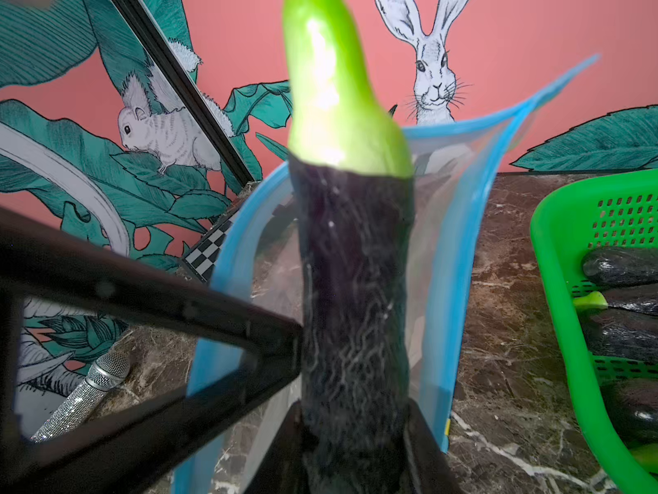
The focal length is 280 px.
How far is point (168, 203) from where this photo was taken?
2.157 feet

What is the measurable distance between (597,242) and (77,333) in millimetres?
813

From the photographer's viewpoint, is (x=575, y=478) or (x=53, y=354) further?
(x=53, y=354)

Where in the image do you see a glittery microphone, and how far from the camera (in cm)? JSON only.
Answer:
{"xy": [86, 394], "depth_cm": 43.8}

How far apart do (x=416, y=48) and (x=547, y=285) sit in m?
0.364

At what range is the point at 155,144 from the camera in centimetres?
62.6

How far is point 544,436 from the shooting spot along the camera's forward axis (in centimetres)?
22.9

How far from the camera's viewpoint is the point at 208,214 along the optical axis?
2.409ft

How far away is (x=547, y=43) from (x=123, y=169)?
732 mm

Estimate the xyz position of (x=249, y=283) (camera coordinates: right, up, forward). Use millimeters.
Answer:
(-25, -11, 90)

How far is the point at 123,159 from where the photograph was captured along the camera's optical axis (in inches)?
22.93

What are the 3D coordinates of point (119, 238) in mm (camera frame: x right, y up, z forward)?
(-417, 15, 585)

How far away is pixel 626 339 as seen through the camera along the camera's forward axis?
214mm

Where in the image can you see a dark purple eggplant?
[355,299]

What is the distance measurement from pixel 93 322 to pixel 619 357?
792 mm

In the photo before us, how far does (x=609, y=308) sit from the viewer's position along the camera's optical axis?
0.244 m

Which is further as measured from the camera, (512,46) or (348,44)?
(512,46)

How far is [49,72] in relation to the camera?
494mm

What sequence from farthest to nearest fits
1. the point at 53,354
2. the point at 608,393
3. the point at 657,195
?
the point at 53,354 > the point at 657,195 > the point at 608,393
